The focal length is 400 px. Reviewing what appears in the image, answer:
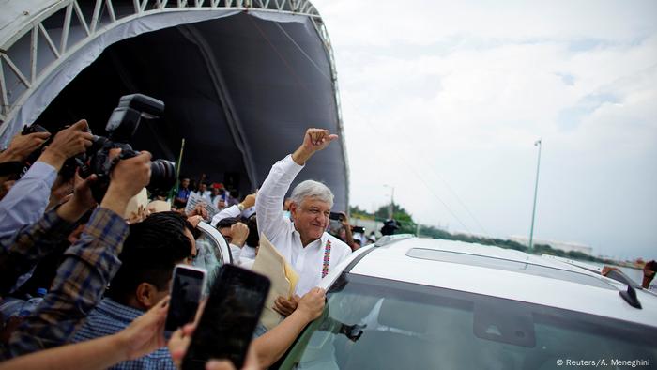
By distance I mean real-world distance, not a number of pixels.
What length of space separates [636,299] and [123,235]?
1.88 m

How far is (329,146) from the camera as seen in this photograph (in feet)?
58.7

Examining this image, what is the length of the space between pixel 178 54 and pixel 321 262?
1524 cm

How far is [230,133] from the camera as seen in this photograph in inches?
752

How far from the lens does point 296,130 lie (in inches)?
686

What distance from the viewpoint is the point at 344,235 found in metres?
6.84

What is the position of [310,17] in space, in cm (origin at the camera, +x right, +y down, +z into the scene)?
(-58, -530, 1261)

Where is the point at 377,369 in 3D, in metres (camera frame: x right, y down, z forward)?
(0.20, 0.74, 1.59)

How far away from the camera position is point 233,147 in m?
19.9

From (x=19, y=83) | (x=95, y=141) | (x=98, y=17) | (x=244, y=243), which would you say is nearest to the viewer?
(x=95, y=141)

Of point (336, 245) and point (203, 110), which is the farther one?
point (203, 110)

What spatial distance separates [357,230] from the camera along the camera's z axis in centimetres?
913

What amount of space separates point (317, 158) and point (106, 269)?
58.7 ft

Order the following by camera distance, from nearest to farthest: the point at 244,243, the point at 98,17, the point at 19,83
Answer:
1. the point at 244,243
2. the point at 19,83
3. the point at 98,17

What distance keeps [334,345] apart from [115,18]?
23.4ft

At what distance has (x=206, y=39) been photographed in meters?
14.7

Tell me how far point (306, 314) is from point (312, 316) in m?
0.03

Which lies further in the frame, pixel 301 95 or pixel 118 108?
pixel 301 95

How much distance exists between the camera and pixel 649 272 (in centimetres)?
491

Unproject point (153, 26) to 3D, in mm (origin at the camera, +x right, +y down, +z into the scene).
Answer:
(-3357, -3033, 7637)

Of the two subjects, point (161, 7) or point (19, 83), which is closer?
point (19, 83)

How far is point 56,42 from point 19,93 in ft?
3.34

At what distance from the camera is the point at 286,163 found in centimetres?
244
